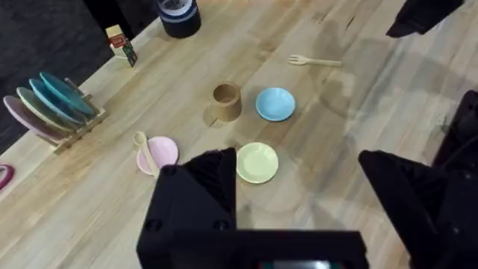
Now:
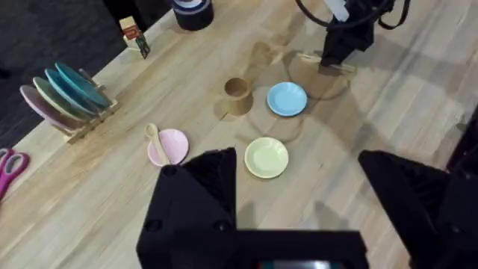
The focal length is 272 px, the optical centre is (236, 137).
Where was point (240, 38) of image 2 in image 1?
[227, 45]
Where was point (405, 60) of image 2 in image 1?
[389, 64]
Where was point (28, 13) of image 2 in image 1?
[12, 23]
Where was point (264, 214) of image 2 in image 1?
[256, 218]
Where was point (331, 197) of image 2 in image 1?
[322, 200]
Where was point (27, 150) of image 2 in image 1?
[11, 162]
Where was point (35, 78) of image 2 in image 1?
[19, 89]
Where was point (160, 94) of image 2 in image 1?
[148, 102]
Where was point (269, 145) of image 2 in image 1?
[258, 150]
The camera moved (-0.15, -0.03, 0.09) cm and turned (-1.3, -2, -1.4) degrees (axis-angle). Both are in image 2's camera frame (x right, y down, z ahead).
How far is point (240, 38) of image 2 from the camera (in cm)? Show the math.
In image 1: (227, 45)
Lens distortion: small
Corrected for the turn = (227, 45) rotated by (1.3, 2, 1.4) degrees = (239, 38)
Shift in x = 239 - 240 = -1 px, too small to triangulate
Estimated depth ~ 63.8 cm
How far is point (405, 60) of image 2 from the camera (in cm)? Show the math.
In image 1: (389, 64)
Lens distortion: small
Corrected for the turn = (389, 64) rotated by (1.3, 2, 1.4) degrees = (405, 60)
Shift in x = 405 - 405 = 0 px, too small to triangulate
Estimated depth ~ 57.2 cm
